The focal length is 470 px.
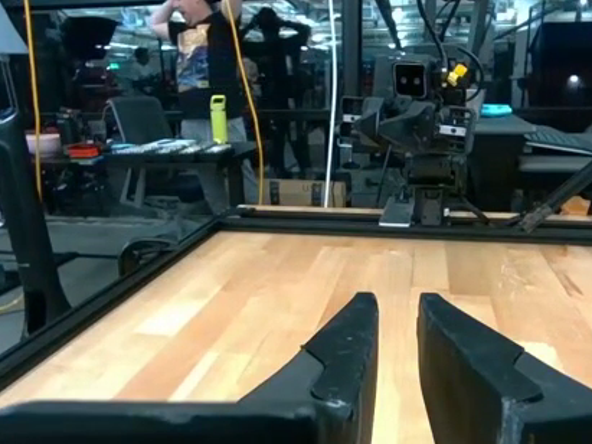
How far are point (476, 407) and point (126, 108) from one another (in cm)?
358.0

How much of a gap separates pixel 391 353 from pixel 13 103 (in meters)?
4.097

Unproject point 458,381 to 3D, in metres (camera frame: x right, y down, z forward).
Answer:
(0.026, 0.026, 0.072)

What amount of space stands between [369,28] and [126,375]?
38.94 inches

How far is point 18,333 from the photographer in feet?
7.927

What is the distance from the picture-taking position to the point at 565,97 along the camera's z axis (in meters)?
3.046

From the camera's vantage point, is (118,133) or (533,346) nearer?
(533,346)

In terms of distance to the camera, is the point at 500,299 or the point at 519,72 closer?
the point at 500,299

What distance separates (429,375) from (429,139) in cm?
51.3

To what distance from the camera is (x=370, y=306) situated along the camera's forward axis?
95 millimetres

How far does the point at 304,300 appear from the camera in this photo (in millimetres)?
558

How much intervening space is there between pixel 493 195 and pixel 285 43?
274.6 centimetres

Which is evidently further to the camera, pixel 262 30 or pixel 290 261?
pixel 262 30

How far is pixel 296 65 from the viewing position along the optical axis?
3.477m

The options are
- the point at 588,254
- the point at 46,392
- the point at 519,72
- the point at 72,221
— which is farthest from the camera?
the point at 72,221

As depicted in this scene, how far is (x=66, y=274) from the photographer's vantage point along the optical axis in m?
3.175

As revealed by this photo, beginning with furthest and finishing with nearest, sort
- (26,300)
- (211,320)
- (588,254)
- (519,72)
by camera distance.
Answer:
1. (519,72)
2. (26,300)
3. (588,254)
4. (211,320)

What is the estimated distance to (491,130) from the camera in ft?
3.323

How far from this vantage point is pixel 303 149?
3.520m

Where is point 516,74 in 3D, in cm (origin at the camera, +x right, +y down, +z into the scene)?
(156.6, -105.0, 318.2)

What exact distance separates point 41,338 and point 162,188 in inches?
113.15

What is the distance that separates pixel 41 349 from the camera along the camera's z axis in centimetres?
46.6

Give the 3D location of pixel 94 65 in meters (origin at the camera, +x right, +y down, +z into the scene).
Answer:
(-1.585, -1.239, 3.900)
